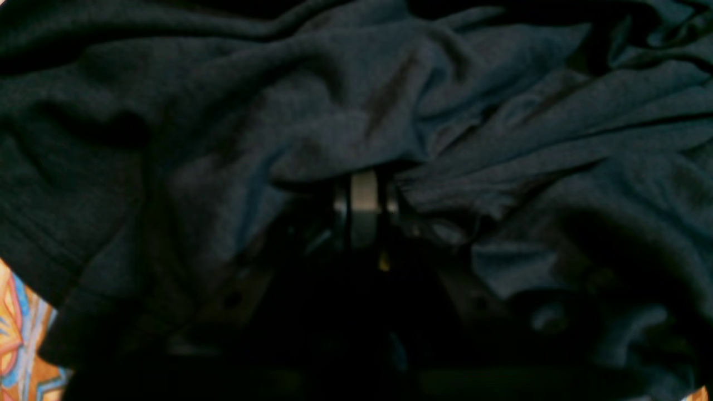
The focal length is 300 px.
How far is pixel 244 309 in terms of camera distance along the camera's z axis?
2.34 inches

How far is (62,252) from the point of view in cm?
8.8

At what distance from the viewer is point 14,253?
87 mm

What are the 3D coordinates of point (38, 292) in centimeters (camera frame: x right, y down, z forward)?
(-9.6, 2.7, 8.8)

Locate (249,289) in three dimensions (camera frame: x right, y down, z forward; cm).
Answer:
(-2.4, 1.8, 6.4)

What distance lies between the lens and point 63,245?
88 mm

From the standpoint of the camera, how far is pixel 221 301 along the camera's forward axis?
61 mm

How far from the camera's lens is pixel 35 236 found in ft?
0.287

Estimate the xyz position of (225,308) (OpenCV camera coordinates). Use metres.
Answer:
(-0.027, 0.021, 0.060)

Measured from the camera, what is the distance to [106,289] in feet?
0.264

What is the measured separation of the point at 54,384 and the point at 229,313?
78 millimetres

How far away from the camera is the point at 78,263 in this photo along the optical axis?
0.087 metres

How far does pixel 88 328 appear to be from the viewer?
8.0 centimetres
